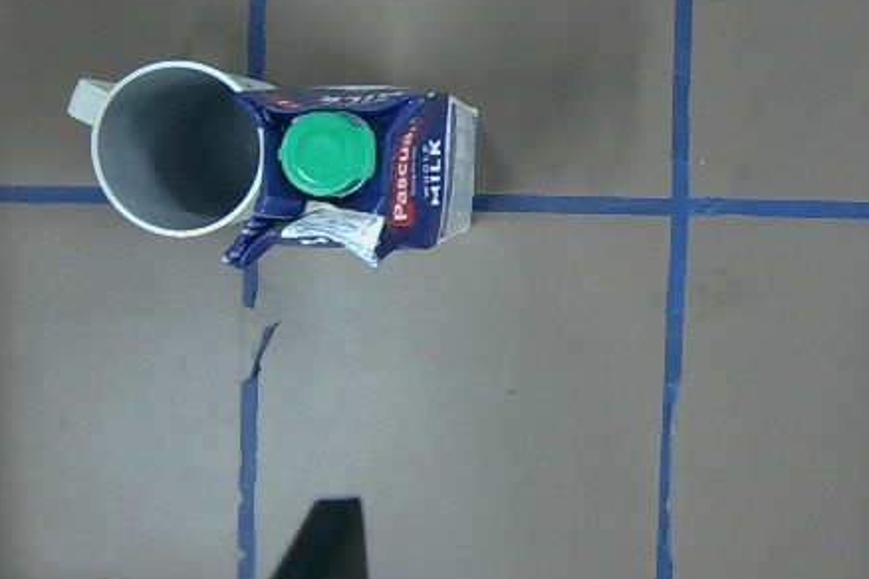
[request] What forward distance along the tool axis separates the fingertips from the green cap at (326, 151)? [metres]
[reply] It's 0.178 metres.
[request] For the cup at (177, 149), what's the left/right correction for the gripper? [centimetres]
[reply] Approximately 23.1 centimetres left.
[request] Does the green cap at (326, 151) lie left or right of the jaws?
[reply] Hmm, left.
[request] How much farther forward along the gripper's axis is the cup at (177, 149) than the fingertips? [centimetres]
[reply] About 35.6 centimetres, forward only.
